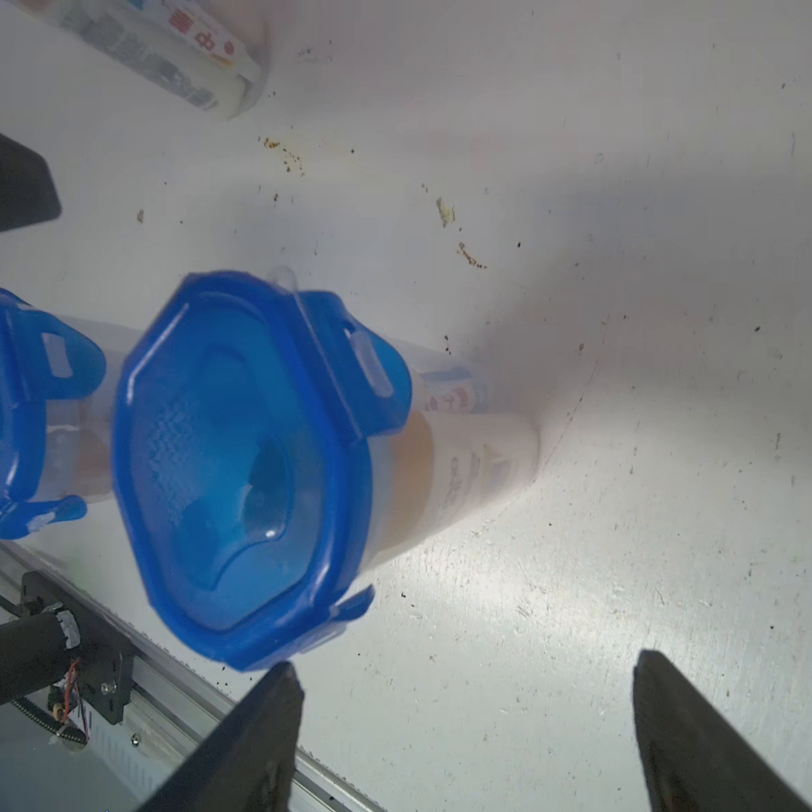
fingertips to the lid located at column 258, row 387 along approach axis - 1.3 in
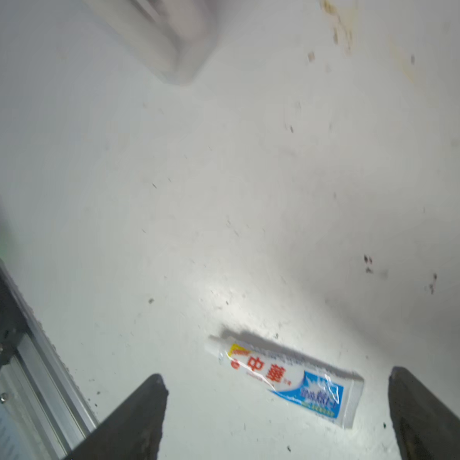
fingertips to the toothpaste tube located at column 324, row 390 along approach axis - 1.6 in
